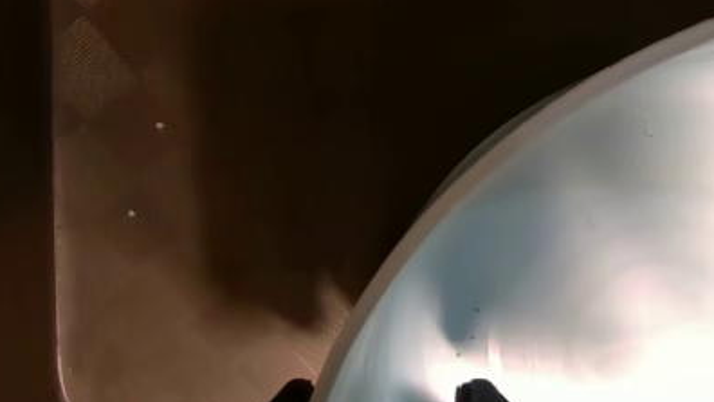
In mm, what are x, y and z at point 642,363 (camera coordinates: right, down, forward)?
(56, 32, 113)

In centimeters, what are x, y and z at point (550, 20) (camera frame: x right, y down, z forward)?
(3.1, -2.9, 9.2)

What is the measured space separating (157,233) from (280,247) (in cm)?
2.2

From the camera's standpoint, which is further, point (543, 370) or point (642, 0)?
point (543, 370)

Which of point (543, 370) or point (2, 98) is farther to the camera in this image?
point (543, 370)

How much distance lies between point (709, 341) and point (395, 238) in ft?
0.213

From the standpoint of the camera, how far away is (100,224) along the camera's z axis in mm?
104

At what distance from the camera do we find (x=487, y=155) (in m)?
0.098

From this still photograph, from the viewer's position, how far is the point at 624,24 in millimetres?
92

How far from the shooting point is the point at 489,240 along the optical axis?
0.104 meters

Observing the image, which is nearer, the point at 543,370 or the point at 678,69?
the point at 678,69

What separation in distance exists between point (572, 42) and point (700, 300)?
5.5cm

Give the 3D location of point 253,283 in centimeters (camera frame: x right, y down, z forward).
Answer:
(-1.9, 1.5, 10.7)

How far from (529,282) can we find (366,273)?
0.030 metres

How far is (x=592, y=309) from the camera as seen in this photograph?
109mm

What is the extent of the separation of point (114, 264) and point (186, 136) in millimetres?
28

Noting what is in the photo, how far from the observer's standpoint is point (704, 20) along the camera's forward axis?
0.091 m

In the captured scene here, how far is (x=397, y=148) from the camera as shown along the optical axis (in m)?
0.099

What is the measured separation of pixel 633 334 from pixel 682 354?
1.1cm

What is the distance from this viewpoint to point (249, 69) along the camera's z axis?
9.6cm

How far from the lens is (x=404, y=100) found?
0.317 ft
